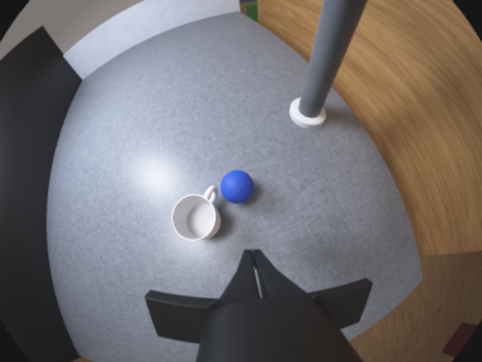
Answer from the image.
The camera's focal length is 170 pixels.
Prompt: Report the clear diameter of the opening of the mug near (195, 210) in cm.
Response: ~7.3 cm

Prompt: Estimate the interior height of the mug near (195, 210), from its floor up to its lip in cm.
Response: ~5.6 cm

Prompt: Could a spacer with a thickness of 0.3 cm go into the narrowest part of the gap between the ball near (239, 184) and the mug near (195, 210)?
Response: yes

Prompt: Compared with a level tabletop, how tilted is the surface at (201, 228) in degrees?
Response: ~0 deg

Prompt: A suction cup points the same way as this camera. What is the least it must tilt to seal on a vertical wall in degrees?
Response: ~70 deg

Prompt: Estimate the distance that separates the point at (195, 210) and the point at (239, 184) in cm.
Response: ~11.0 cm

